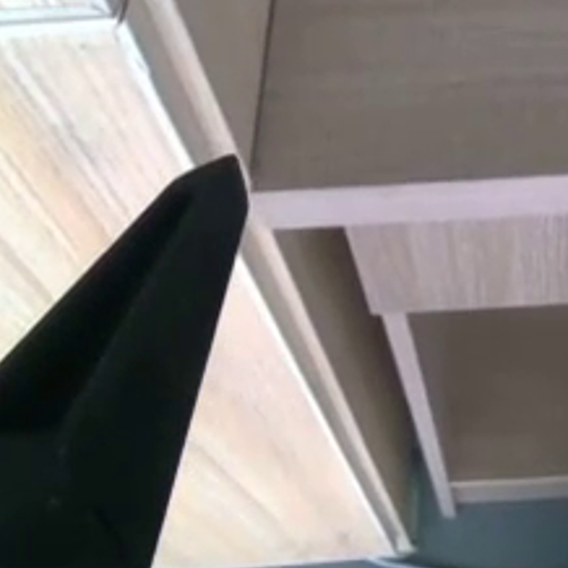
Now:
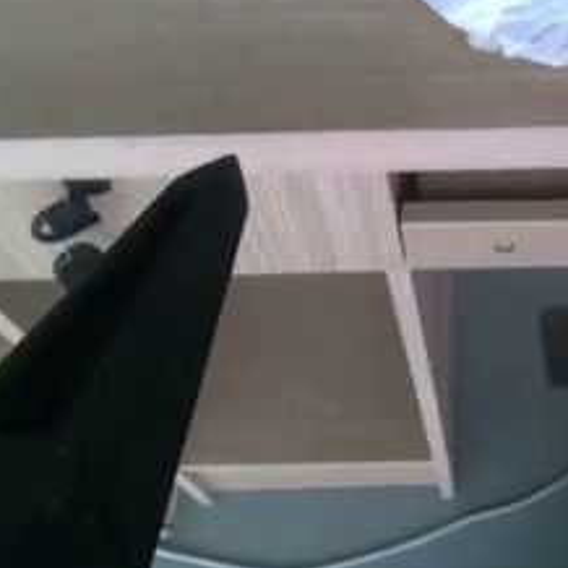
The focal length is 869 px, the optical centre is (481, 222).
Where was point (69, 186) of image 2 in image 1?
out of view
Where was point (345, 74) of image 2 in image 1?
out of view
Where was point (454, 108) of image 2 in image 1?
out of view
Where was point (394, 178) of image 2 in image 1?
out of view
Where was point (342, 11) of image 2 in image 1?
out of view
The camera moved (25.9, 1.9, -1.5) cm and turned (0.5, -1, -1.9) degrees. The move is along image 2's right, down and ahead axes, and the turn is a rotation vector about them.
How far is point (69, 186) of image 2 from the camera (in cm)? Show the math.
Match in image 1: out of view, so can't triangulate
Estimated depth ~ 37.8 cm
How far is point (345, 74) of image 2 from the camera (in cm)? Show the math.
Match in image 1: out of view, so can't triangulate
Estimated depth ~ 35.7 cm
